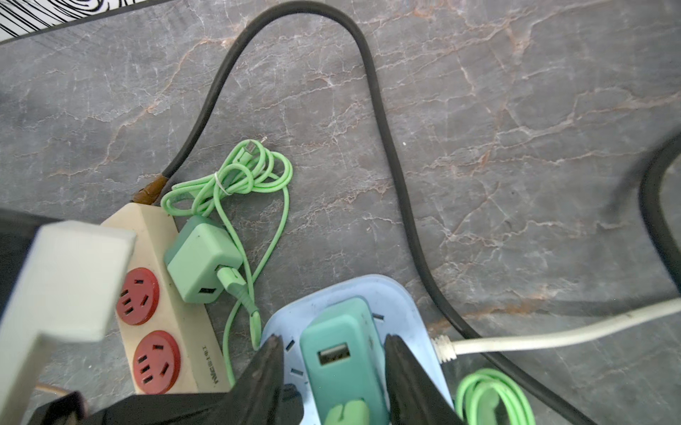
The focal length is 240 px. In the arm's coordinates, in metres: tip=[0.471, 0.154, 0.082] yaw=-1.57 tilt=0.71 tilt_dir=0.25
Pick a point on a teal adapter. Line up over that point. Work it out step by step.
Teal adapter: at (343, 331)
Going straight down, the gripper lands at: (334, 347)
Gap right in the image ≈ 0.005 m
Gap up in the image ≈ 0.006 m
Image right, in the arm's axes = (cos(yaw), sin(yaw)) = (cos(-1.57), sin(-1.57)) = (0.001, -1.000)
Image up, in the arm's axes = (-sin(yaw), cos(yaw)) = (1.000, 0.001)
Move = gap right · image right + gap up · image up = 0.005 · (0.001, -1.000) + 0.006 · (1.000, 0.001) = (0.006, -0.005) m
New position = tip + move = (0.471, 0.154) + (0.006, -0.005) = (0.477, 0.149) m
Distance to move = √(0.006² + (-0.005)²) = 0.008 m
Lined up already (within 0.02 m)? 0.008 < 0.02, so yes
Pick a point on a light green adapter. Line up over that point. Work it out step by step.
Light green adapter: at (201, 257)
Going straight down, the gripper lands at: (334, 347)
Gap right in the image ≈ -0.097 m
Gap up in the image ≈ 0.034 m
Image right, in the arm's axes = (cos(yaw), sin(yaw)) = (cos(-1.57), sin(-1.57)) = (0.001, -1.000)
Image up, in the arm's axes = (-sin(yaw), cos(yaw)) = (1.000, 0.001)
Move = gap right · image right + gap up · image up = -0.097 · (0.001, -1.000) + 0.034 · (1.000, 0.001) = (0.034, 0.097) m
New position = tip + move = (0.471, 0.154) + (0.034, 0.097) = (0.505, 0.251) m
Distance to move = √(0.034² + 0.097²) = 0.103 m
Lined up already (within 0.02 m)? 0.103 ≥ 0.02, so no
